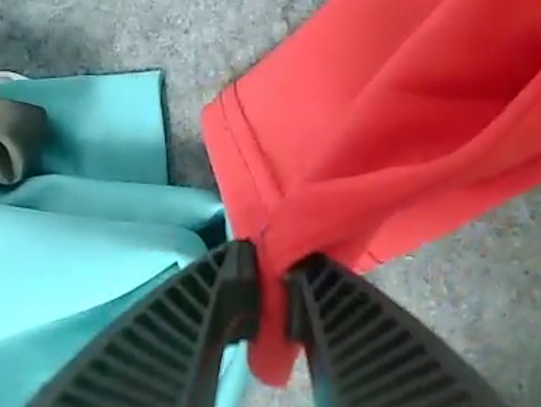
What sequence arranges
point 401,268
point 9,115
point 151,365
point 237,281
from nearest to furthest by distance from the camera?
point 151,365 < point 237,281 < point 9,115 < point 401,268

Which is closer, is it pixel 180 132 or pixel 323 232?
pixel 323 232

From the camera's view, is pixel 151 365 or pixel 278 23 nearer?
pixel 151 365

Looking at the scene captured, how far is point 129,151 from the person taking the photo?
27.0cm

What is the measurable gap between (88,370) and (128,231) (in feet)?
0.44

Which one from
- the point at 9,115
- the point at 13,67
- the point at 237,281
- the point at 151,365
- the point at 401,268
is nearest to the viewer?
the point at 151,365

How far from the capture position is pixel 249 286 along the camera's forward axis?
12.3cm

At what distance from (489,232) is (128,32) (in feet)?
0.56

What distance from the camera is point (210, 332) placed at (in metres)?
0.11

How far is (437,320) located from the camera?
0.26 metres

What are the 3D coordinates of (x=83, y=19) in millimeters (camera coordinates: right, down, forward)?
(-81, -79, 281)

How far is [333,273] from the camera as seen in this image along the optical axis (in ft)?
0.40

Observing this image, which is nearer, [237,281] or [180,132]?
[237,281]

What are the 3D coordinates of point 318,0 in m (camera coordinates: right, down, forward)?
(0.019, -0.082, 0.258)

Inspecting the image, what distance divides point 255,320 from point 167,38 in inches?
6.96

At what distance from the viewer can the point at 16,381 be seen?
0.737 feet

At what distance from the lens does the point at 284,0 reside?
26.1 cm

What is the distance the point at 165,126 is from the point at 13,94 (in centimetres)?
6.6

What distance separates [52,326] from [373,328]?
0.15 m

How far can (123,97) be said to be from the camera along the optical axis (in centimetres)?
27.3

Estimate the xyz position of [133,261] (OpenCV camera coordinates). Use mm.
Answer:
(-45, 19, 220)

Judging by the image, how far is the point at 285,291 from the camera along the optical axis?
0.419 ft
